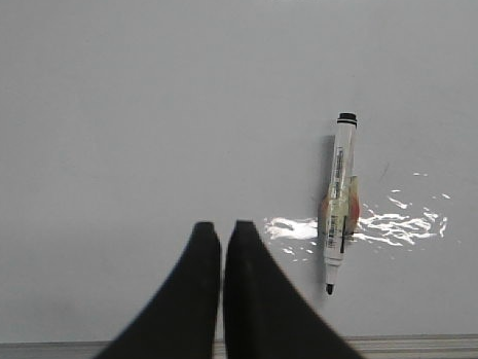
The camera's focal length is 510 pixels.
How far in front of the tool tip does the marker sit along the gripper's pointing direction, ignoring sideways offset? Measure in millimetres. To be level with the marker, the gripper must still advance 240mm.
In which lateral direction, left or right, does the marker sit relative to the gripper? Aligning the TCP with the marker requires a shift to the right.
